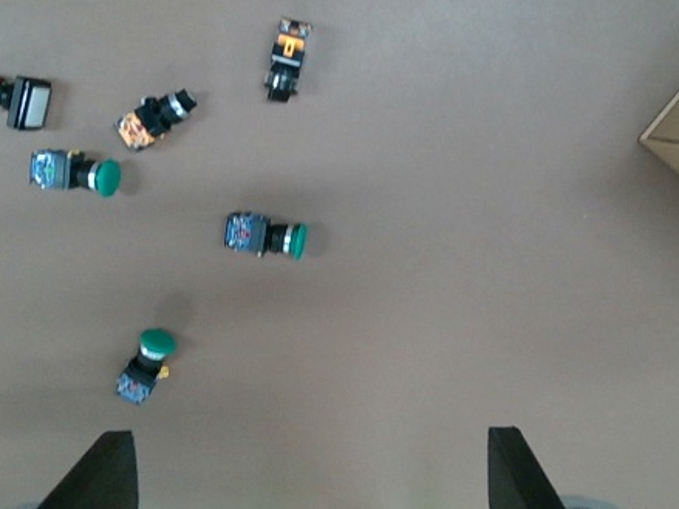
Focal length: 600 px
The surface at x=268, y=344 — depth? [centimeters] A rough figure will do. 66 cm
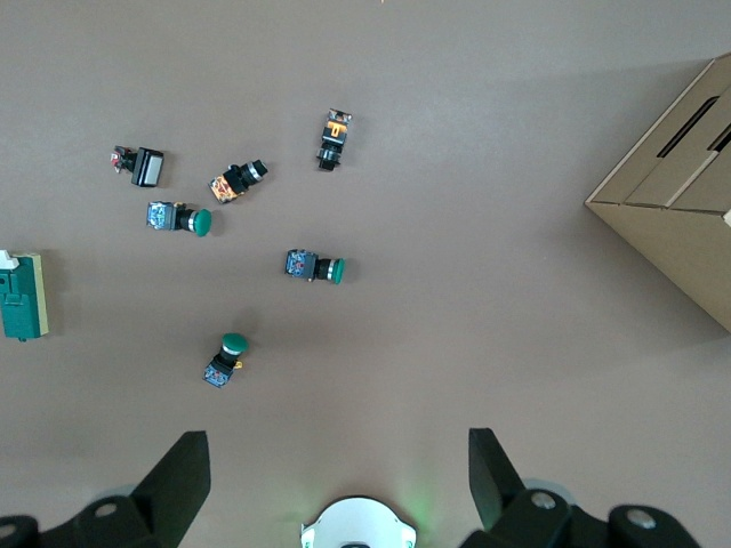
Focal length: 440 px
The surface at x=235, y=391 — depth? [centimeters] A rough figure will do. 68 cm
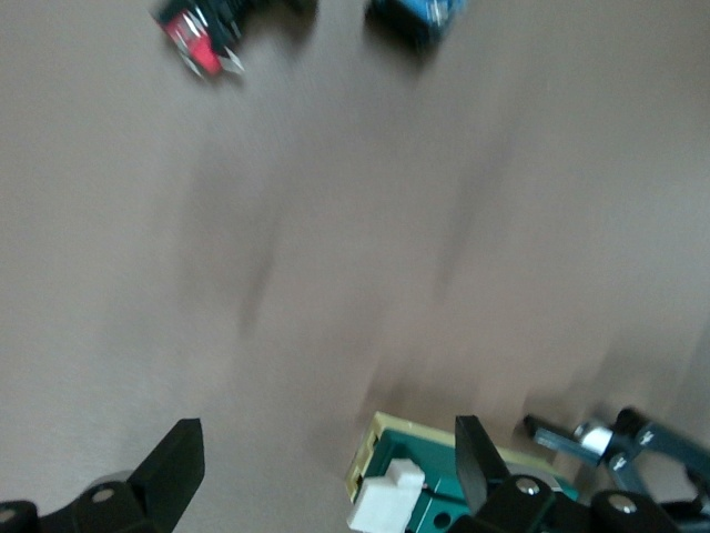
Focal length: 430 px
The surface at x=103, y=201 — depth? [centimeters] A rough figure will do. 18 cm
